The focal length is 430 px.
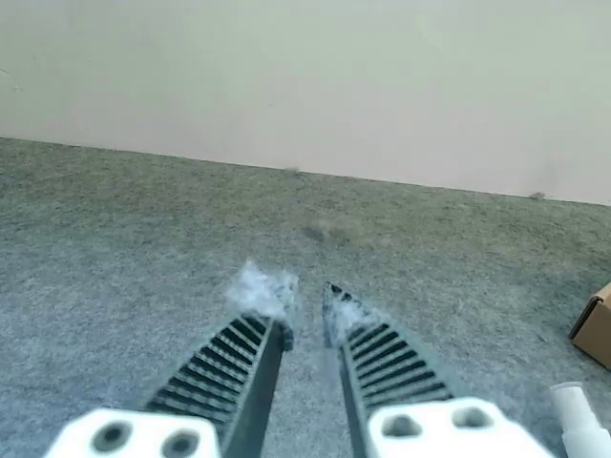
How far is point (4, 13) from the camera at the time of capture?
14.98 inches

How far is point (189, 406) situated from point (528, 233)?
16.20 inches

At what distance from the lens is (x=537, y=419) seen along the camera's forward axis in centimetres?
24.8

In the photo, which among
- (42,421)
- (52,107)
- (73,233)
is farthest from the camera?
(52,107)

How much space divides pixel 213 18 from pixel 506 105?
11.23 inches

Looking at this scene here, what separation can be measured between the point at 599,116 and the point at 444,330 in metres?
0.290

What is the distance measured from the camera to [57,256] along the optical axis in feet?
1.007

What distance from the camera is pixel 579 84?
15.99 inches

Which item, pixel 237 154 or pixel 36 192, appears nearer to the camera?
pixel 36 192

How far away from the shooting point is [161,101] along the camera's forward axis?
1.392ft

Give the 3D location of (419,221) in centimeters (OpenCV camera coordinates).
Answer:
(11.0, -0.5, 41.6)

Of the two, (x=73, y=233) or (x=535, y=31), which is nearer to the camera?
(x=73, y=233)

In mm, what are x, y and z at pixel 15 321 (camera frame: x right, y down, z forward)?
(-172, 56, 257)

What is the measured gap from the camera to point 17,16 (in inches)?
15.05

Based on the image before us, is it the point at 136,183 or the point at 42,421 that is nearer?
the point at 42,421

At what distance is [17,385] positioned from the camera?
223 millimetres

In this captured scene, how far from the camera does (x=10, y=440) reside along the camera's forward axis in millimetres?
201

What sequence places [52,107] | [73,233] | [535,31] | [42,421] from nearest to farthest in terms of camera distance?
[42,421], [73,233], [535,31], [52,107]

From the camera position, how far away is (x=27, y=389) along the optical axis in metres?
0.222

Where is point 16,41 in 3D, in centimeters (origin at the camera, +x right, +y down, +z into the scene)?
(-26.5, -17.0, 39.4)

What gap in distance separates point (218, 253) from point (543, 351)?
241 mm

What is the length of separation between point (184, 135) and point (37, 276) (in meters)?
0.208

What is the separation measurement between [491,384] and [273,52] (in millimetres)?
320
